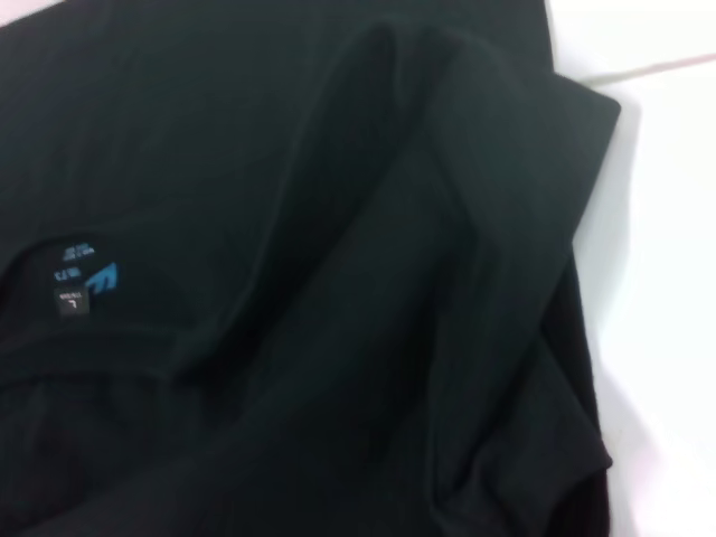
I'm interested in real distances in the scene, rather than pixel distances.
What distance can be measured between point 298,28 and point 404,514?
0.262 m

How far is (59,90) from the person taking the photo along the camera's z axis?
16.79 inches

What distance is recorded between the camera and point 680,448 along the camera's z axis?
7.86 inches

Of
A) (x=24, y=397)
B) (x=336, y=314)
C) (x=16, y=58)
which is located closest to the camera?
(x=336, y=314)

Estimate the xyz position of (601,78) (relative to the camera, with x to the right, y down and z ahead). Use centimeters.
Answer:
(9.6, -7.8, 27.7)

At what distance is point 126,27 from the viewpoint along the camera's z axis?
17.13 inches

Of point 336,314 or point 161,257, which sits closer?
point 336,314

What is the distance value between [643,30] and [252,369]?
0.211 m

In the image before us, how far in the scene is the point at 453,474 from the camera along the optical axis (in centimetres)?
21.7

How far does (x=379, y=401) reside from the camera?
24.0 centimetres

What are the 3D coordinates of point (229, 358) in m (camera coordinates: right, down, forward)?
(-0.054, 0.035, 0.272)

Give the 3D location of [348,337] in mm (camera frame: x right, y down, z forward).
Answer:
(-6, 25, 251)

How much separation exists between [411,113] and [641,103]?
0.093 metres

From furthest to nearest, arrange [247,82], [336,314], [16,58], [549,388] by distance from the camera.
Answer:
[16,58] → [247,82] → [336,314] → [549,388]

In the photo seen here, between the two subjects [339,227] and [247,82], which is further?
[247,82]

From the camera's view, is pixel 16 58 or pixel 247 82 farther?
pixel 16 58

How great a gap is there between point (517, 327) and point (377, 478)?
0.228 feet

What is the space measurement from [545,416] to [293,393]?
0.296 feet

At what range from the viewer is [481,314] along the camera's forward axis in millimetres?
240

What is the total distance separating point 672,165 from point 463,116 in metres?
0.083

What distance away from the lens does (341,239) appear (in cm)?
28.0

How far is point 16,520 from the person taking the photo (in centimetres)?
27.6

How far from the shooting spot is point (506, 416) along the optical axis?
0.222 meters
